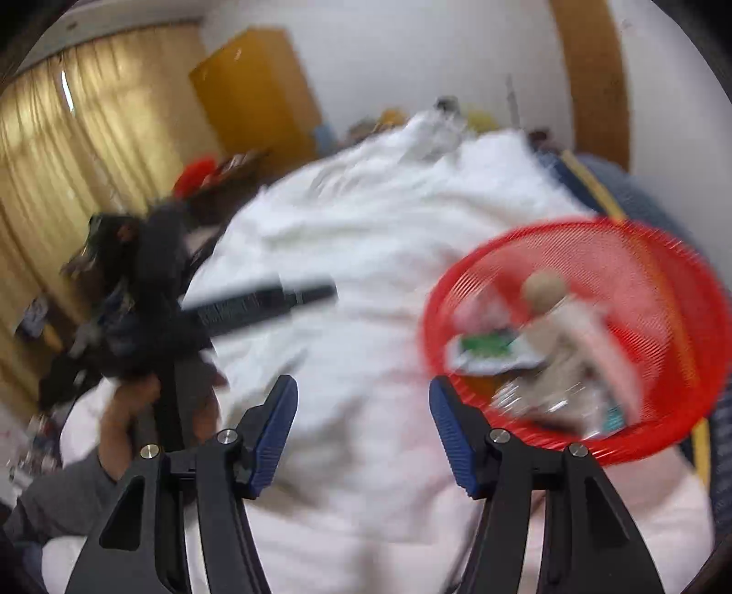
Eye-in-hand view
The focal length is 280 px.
The estimated distance from the surface at (219, 141) to the surface at (545, 208) is 269.5 centimeters.
The z-distance from the camera to the surface at (369, 371) is 27.7 centimeters.
Along the camera's viewing axis, the surface at (555, 198) is 52.2 centimeters out.
The picture puts the surface at (503, 411) at a depth of 20.1 centimeters.
The real-world distance between the surface at (503, 411) and the surface at (369, 371) is approximately 13.5 centimeters.
The surface at (219, 141) lies at roughly 204.5 centimeters from the camera.
